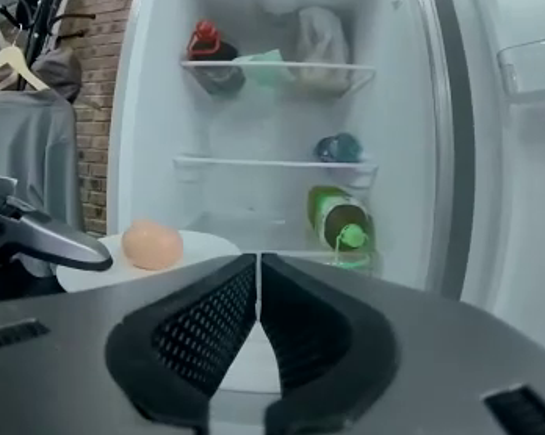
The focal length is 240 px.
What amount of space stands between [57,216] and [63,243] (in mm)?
387

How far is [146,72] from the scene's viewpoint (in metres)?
0.273

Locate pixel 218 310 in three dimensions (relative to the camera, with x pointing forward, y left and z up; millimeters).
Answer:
(91, 20, -36)

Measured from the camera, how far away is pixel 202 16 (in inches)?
16.42

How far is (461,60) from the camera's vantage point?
19.1 centimetres

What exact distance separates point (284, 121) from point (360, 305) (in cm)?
66.8

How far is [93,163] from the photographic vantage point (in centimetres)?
81.1

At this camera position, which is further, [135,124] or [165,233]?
[135,124]

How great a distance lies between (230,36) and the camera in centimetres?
53.8

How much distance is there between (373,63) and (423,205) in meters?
0.298

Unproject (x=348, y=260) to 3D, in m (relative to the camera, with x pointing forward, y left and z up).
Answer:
(0.419, -0.131, -0.078)

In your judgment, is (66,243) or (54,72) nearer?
(66,243)

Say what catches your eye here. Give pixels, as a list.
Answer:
- plate [210, 249]

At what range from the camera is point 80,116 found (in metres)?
0.762

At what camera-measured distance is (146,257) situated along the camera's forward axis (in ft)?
0.584

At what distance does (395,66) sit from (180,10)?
41.5cm

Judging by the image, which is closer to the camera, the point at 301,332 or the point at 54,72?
the point at 301,332

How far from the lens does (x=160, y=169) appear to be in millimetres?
379
